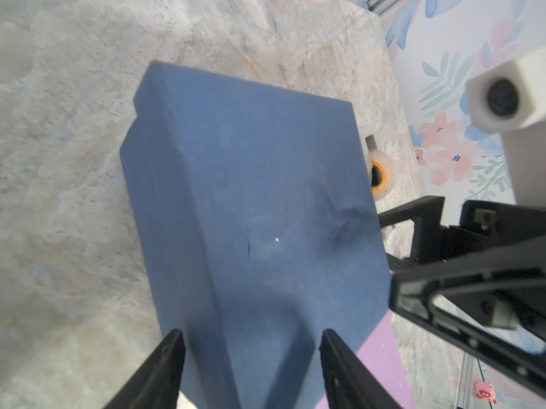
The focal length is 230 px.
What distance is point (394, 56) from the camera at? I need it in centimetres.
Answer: 53.1
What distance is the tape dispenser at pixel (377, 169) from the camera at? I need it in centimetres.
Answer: 23.6
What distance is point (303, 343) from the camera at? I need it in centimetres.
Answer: 9.4
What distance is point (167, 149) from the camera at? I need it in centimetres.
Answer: 7.7
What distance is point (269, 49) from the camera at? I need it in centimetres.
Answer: 22.7
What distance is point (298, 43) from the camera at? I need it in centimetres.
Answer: 26.6
